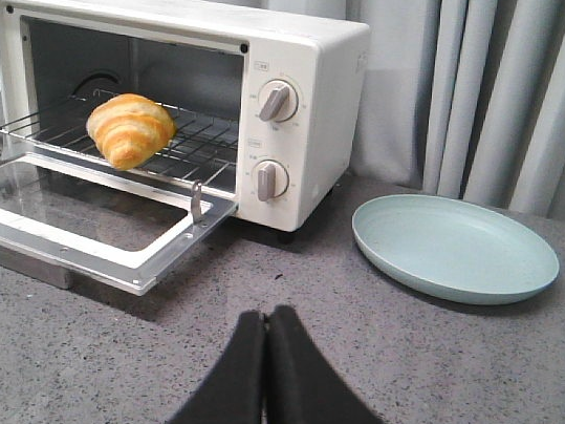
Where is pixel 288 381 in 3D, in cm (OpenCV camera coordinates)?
(0.1, 2.7, 8.3)

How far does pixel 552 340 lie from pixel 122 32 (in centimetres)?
48.0

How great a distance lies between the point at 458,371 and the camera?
385 mm

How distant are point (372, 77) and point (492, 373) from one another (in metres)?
0.434

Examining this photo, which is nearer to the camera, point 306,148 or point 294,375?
point 294,375

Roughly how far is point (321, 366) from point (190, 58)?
0.693m

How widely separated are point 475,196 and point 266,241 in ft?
1.046

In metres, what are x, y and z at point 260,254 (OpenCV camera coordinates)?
(-0.022, 0.042, 0.507)

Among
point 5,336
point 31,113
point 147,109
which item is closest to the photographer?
point 5,336

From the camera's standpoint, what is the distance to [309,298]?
17.69 inches

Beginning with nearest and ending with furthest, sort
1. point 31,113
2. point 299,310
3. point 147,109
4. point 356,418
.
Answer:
point 356,418
point 299,310
point 147,109
point 31,113

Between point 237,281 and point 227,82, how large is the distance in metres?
0.350

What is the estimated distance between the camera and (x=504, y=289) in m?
0.481

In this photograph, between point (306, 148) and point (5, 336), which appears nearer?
point (5, 336)

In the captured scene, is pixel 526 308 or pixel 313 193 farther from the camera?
pixel 313 193

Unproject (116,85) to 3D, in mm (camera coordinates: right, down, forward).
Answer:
(-227, -173, 698)

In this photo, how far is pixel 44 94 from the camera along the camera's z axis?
1.938 ft

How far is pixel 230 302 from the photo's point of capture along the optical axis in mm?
432

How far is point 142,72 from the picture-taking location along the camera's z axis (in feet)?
2.492

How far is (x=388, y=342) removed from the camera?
40.6cm

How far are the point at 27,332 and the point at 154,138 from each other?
20.9 centimetres

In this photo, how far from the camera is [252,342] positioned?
0.312 ft

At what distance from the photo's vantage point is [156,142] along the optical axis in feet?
1.636
